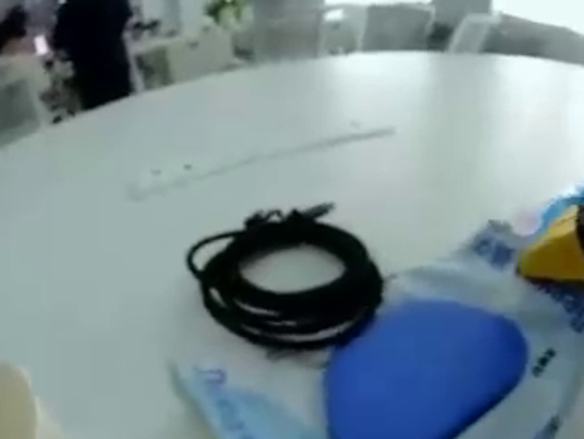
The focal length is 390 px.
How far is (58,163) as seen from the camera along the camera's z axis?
1.716 ft

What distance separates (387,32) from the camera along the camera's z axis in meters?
2.25

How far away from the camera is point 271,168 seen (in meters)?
0.38

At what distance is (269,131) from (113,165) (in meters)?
0.20

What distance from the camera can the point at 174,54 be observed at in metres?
2.70

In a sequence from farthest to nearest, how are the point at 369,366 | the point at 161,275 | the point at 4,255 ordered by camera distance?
the point at 4,255, the point at 161,275, the point at 369,366

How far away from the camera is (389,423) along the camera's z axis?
137 mm

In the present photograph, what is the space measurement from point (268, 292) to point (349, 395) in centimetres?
6.9

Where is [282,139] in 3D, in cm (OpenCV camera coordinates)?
(-1.1, -9.4, 45.0)

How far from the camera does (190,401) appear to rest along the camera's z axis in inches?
6.60

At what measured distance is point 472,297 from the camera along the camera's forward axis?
196 mm

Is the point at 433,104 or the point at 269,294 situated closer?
the point at 269,294

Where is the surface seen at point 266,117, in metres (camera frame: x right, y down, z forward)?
(-0.036, -0.143, 0.534)

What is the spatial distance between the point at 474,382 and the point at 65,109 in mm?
2840

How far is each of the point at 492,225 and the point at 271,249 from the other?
0.15 metres

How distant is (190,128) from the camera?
53.8 centimetres

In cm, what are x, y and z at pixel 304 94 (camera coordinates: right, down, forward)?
(1.9, -20.9, 63.2)

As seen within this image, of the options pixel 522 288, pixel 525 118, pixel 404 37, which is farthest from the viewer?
pixel 404 37

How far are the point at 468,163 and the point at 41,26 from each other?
10.677 feet

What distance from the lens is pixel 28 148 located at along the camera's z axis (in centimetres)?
67.3

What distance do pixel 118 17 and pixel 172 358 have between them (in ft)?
8.44

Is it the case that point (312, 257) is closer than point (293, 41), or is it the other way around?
point (312, 257)

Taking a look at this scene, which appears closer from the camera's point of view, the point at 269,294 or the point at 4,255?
the point at 269,294
